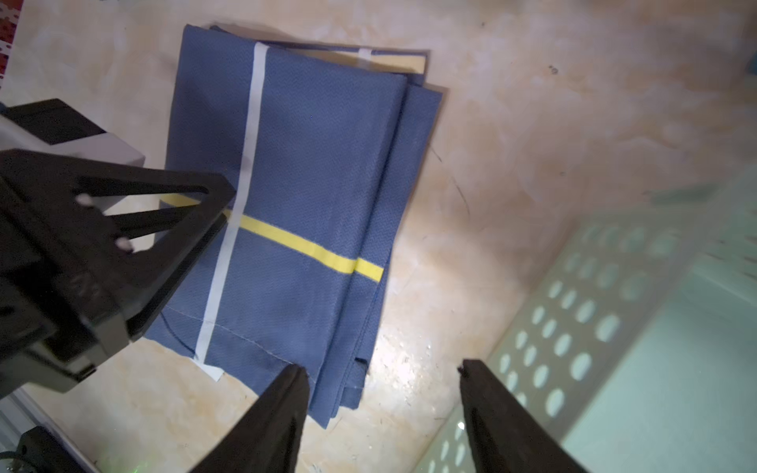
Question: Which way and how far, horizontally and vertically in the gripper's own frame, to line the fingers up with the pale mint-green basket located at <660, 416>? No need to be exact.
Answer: Move the gripper 15 centimetres to the right and 5 centimetres down.

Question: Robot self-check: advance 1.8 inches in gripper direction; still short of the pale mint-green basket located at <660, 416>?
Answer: No

